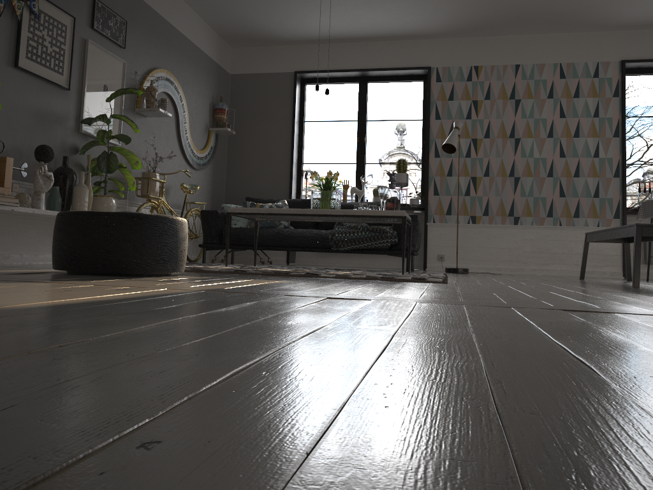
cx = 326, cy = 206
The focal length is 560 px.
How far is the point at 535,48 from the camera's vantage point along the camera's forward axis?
23.2 ft

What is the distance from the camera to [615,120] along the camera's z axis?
22.3 ft

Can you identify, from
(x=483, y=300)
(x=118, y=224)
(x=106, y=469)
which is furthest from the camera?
(x=118, y=224)

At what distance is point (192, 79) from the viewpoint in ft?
22.2

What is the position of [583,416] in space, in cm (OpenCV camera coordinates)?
(27, 22, 58)

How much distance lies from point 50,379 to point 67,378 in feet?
0.06

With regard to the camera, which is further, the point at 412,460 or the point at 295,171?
the point at 295,171

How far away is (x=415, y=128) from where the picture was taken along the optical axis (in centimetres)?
3842

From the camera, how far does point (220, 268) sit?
397 centimetres

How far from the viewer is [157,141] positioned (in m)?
5.97

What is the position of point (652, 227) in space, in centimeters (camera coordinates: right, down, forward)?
(231, 15, 400)

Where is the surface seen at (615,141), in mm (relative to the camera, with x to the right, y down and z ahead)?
(3476, -774, 6782)

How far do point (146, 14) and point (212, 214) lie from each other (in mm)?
2145

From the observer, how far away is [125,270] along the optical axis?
2942 millimetres

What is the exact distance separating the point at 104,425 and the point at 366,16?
6758 millimetres

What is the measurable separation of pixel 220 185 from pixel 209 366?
7.05 m

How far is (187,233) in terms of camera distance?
332 centimetres

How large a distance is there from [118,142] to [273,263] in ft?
9.53

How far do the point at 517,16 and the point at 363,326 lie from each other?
6.26 m

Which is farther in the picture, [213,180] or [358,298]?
[213,180]

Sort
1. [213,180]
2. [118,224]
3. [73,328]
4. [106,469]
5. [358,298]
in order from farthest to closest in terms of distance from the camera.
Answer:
[213,180], [118,224], [358,298], [73,328], [106,469]

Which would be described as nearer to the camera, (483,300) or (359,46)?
(483,300)

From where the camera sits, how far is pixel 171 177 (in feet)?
20.6
